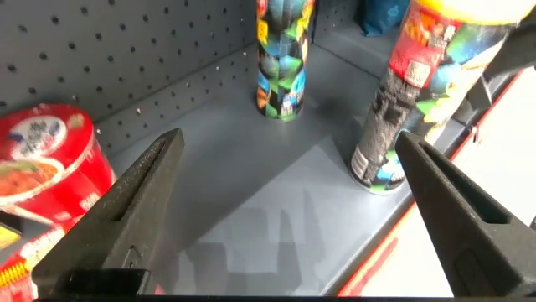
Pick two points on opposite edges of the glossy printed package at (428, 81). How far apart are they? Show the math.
Physical size: about 6.8 cm
Endpoints: (391, 55), (459, 104)
Size in the image = sqrt((459 - 391)^2 + (104 - 55)^2) = 84 px
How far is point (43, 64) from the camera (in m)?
0.24
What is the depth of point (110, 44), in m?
0.27
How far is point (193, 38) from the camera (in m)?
0.33
